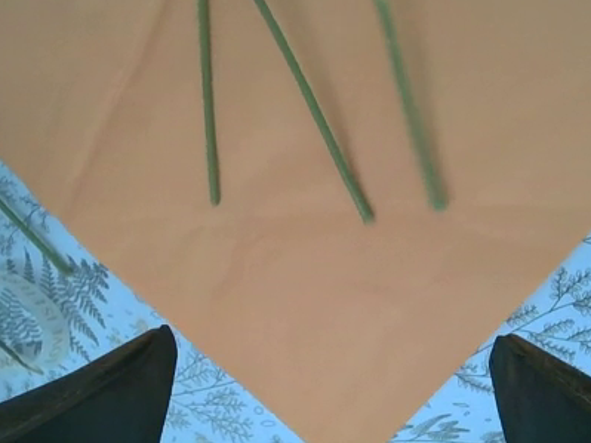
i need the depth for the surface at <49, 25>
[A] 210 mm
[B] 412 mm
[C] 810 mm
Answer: B
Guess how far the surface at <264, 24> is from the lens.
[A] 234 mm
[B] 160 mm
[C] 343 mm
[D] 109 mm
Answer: C
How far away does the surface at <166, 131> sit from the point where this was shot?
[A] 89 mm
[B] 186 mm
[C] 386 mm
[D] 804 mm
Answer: C
